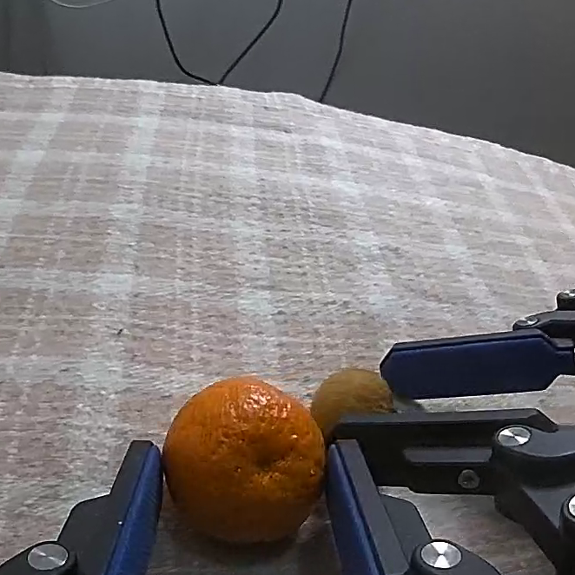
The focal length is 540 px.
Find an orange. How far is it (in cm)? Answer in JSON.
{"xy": [243, 459], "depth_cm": 11.1}
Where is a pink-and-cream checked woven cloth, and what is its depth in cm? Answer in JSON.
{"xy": [11, 298], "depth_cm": 15.9}
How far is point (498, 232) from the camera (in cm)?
24.2
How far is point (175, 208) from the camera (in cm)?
20.4
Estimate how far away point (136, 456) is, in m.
0.113
